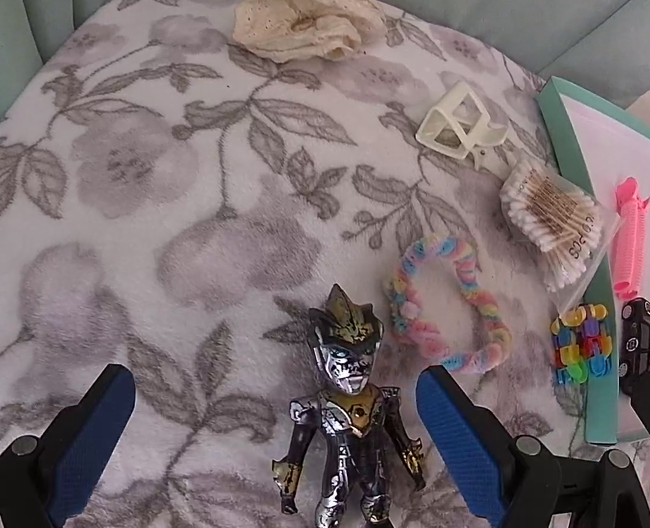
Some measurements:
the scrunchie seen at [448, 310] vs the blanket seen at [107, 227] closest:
the blanket
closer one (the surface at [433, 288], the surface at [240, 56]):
the surface at [433, 288]
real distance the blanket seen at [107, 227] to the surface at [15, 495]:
5 in
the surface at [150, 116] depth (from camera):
7 in
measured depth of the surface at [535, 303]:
8 in
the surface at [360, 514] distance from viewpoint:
5 in
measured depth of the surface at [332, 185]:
7 in
